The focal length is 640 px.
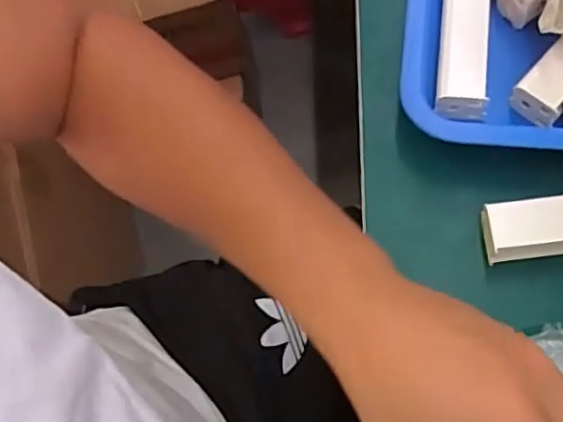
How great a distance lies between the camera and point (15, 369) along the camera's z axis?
0.867 feet

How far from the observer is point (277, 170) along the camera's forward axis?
331mm

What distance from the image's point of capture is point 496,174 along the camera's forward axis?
0.399m

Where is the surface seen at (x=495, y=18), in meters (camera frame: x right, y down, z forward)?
(0.152, -0.136, 0.443)

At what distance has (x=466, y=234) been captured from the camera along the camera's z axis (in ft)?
1.307

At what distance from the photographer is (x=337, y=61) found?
1385mm

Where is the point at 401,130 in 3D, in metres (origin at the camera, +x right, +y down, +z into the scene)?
(0.082, -0.054, 0.431)

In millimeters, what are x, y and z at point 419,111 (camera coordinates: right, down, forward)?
(86, -61, 392)

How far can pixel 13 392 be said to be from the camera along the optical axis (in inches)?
10.27

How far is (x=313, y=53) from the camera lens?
1.386m

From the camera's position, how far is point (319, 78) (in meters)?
1.419

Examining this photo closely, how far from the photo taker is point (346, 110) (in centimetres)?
146.0

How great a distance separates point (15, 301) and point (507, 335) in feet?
0.663
